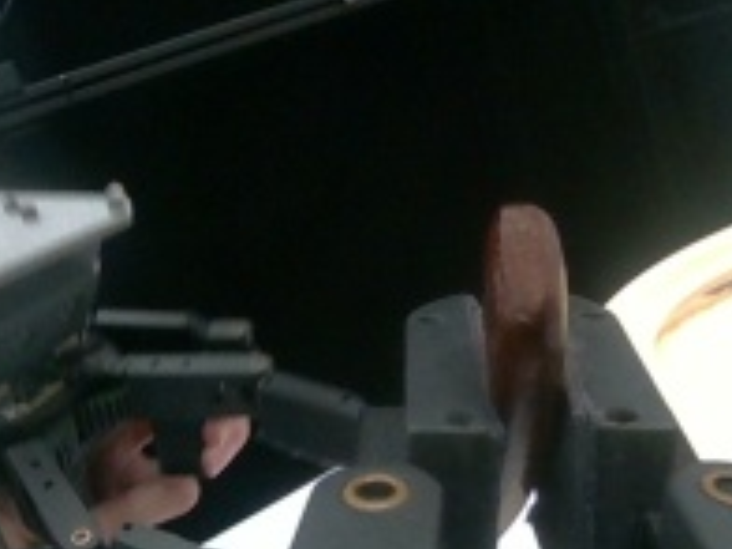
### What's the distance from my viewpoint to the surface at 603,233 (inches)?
It's 60.0in away.

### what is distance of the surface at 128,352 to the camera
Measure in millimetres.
I'd estimate 284mm.

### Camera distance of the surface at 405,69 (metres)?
1.325m from the camera.

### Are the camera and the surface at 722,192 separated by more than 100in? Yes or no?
no

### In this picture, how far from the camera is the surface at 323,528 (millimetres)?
It's roughly 66mm from the lens.

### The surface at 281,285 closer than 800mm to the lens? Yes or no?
no

